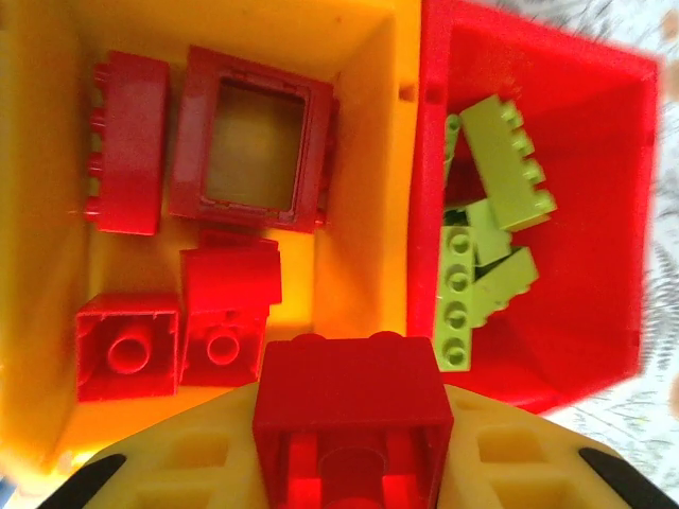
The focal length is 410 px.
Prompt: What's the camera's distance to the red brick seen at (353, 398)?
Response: 6.6 centimetres

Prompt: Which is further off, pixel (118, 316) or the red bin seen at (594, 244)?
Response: The red bin seen at (594, 244)

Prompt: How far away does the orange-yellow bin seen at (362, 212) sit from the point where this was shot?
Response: 15.1 centimetres

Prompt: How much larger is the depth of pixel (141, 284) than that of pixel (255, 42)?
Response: 2.6 centimetres

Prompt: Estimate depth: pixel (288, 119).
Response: 19.1 centimetres

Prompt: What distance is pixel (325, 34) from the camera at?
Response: 14.5 centimetres

